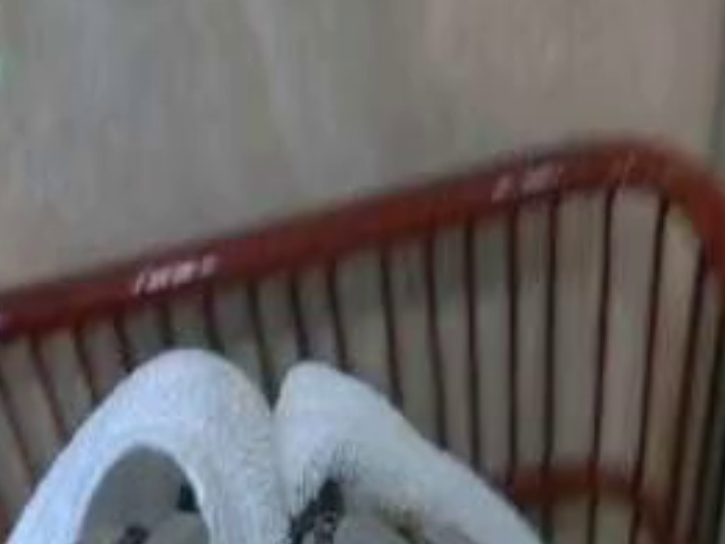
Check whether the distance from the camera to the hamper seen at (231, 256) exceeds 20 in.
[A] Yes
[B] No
B
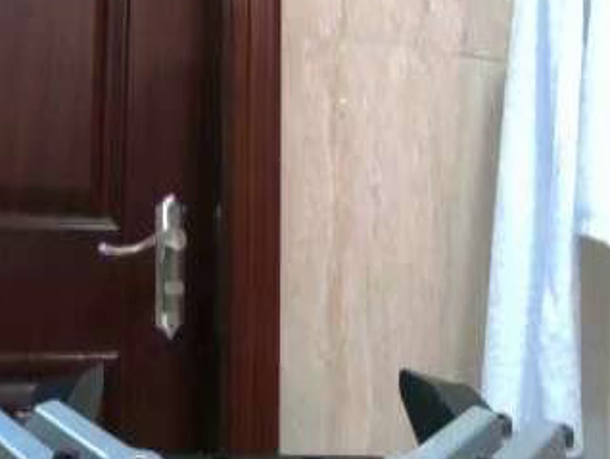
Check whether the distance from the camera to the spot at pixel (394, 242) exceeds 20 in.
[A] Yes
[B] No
A
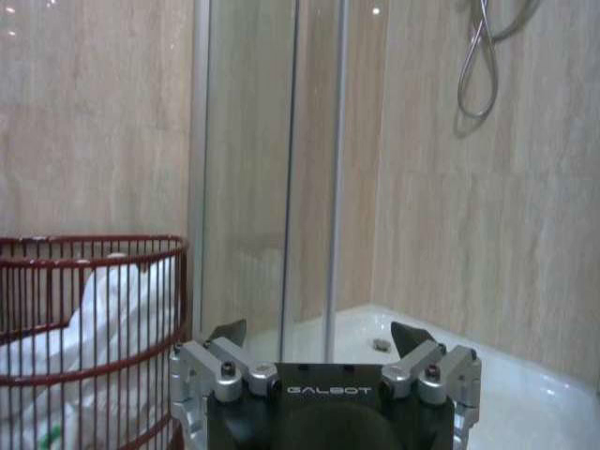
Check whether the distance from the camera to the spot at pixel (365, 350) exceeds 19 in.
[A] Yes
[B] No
A
